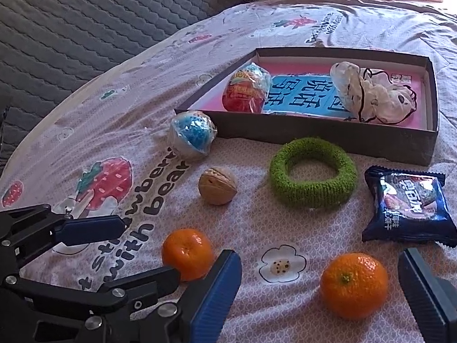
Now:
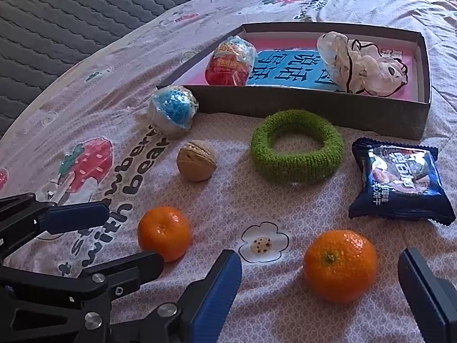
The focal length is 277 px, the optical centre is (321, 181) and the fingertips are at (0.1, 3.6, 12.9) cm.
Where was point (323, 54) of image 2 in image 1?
[335, 81]
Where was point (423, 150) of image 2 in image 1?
[431, 177]
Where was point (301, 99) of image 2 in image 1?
[315, 126]
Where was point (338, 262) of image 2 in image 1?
[353, 282]
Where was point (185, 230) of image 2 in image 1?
[207, 251]
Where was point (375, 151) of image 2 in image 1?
[387, 178]
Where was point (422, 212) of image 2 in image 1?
[430, 235]
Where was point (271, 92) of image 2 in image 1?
[286, 120]
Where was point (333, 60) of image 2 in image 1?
[345, 88]
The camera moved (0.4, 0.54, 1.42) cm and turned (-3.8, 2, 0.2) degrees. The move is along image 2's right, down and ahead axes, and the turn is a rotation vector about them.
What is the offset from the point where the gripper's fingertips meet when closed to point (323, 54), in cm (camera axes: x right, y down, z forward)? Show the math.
Same point in image 1: (335, 81)
Lens distortion: too large to triangulate
Estimated depth ≈ 26.5 cm
Right of the camera ≈ 0.2 cm
Down from the camera ≈ -13.1 cm
From the fingertips = (right, down, depth) - fingertips = (0.2, -13.1, 26.5) - (0.1, 3.6, 12.9) = (0.1, -16.7, 13.6) cm
Is that point where the fingertips would close? no
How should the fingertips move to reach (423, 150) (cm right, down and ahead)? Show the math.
Same point in image 1: (431, 177)
Lens distortion: small
Corrected for the turn = (431, 177) rotated by (3.8, -2, -0.2) degrees = (420, 158)
Disparity in y = 158 - 150 = 8 px, too small to triangulate
Estimated depth ≈ 19.7 cm
Right of the camera ≈ 7.7 cm
Down from the camera ≈ -2.3 cm
From the fingertips = (right, down, depth) - fingertips = (7.7, -2.3, 19.7) - (0.1, 3.6, 12.9) = (7.6, -5.9, 6.8) cm
Is that point where the fingertips would close? no
